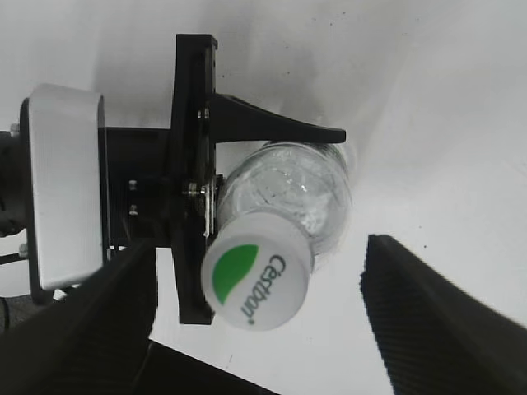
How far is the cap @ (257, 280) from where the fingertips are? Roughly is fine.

10mm

